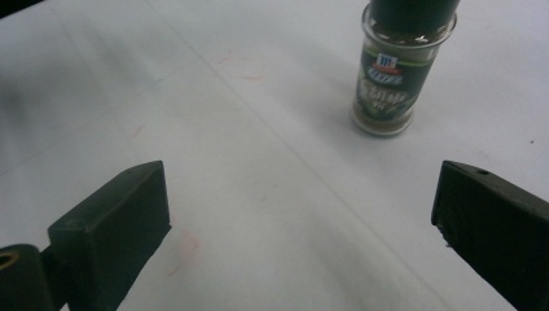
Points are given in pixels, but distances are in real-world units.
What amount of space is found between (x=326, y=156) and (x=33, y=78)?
0.990 feet

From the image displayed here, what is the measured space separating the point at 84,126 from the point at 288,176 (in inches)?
7.14

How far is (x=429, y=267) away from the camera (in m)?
0.148

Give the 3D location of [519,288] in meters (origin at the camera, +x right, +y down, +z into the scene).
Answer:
(0.059, 0.032, 0.067)

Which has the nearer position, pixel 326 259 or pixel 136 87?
pixel 326 259

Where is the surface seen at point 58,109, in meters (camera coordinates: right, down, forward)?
(-0.194, -0.041, 0.252)

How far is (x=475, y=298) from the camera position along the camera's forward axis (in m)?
0.138

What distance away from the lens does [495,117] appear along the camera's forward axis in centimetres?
18.7

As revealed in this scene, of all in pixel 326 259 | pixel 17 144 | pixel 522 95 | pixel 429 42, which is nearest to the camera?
pixel 429 42

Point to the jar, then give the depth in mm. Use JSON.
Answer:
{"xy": [391, 84], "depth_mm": 150}

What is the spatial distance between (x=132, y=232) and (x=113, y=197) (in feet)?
0.034

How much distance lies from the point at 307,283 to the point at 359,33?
8.29 inches

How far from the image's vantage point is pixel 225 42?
267mm

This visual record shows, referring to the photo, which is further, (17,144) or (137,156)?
(17,144)

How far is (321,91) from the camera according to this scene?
220 mm

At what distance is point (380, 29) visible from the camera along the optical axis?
13.1cm

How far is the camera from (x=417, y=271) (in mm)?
148

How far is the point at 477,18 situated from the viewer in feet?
0.779
